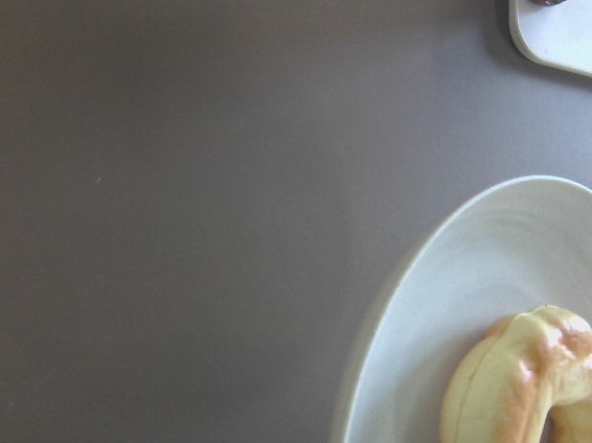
Q1. Give me the direct distance from the surface at 21,83 to the surface at 220,49.
A1. 11.8 cm

Q2. Distance of the surface at 542,214 from the lens?
A2. 21.2 cm

Q3. The surface at 220,49 further away than the surface at 519,247? Write 1 for yes and 0 for no.
A3. 1

Q4. distance camera the surface at 207,46
A4. 30.7 cm

Q5. i need the depth for the surface at 583,265
A5. 22.7 cm

